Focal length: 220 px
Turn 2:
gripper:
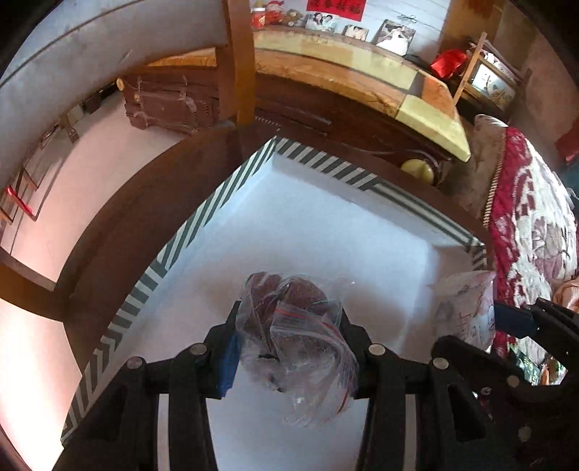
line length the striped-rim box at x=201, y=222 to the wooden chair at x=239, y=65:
184 mm
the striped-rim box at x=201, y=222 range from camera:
147 mm
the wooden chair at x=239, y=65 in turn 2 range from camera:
176 mm
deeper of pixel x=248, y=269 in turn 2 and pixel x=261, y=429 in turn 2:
pixel x=248, y=269 in turn 2
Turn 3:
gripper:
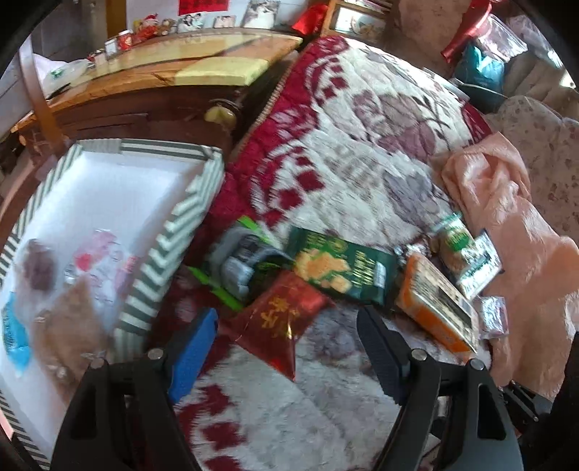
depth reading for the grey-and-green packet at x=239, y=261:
133 mm
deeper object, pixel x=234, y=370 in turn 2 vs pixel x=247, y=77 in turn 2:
pixel x=247, y=77 in turn 2
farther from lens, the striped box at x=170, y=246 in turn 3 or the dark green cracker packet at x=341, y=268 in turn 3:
the dark green cracker packet
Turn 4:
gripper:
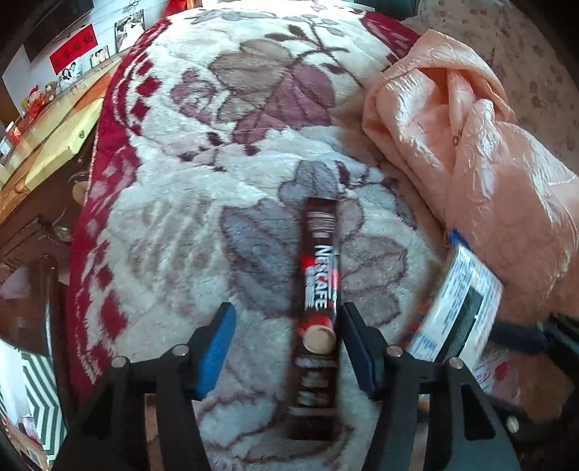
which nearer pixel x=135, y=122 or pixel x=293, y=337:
pixel x=293, y=337
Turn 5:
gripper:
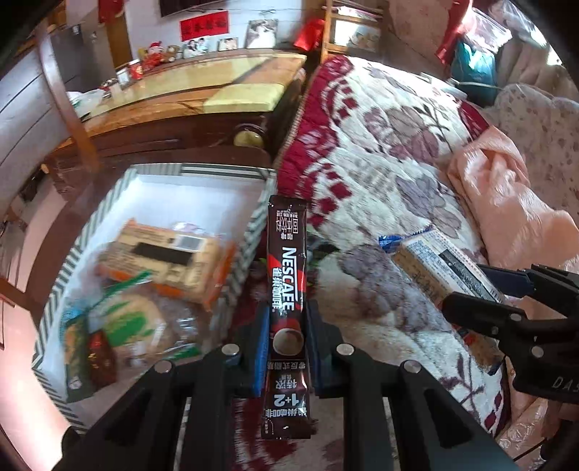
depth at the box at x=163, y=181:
266 mm
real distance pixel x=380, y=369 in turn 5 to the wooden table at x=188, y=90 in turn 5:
735 mm
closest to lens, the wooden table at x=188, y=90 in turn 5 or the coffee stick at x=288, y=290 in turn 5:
the coffee stick
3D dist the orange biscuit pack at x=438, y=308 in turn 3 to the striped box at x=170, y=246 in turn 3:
198 mm
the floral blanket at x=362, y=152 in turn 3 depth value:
261 mm
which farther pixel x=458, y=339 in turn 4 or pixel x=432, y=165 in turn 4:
pixel x=432, y=165 in turn 4
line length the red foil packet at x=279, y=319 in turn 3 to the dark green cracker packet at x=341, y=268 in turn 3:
73 mm
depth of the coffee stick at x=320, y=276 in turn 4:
121 mm
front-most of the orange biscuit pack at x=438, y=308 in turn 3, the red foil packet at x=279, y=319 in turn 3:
the red foil packet
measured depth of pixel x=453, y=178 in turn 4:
131 mm
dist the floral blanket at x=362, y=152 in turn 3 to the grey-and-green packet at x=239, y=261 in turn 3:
226 mm
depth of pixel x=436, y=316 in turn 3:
137 mm
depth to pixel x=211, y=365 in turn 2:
69 mm
